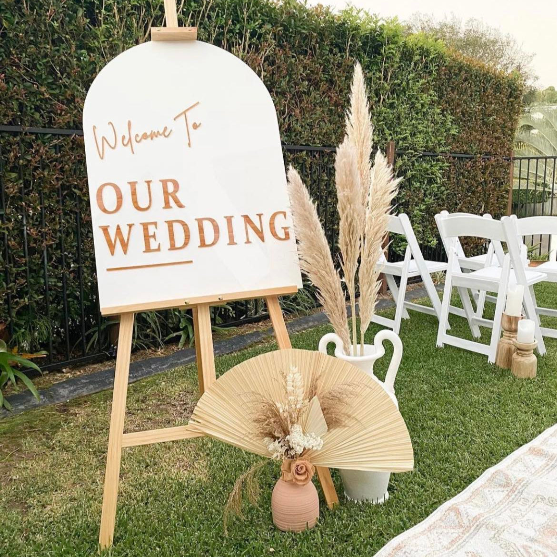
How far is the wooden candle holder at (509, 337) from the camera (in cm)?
294.5
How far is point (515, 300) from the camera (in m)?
2.92
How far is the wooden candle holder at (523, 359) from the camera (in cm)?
281.4
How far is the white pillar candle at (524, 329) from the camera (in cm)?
280.3
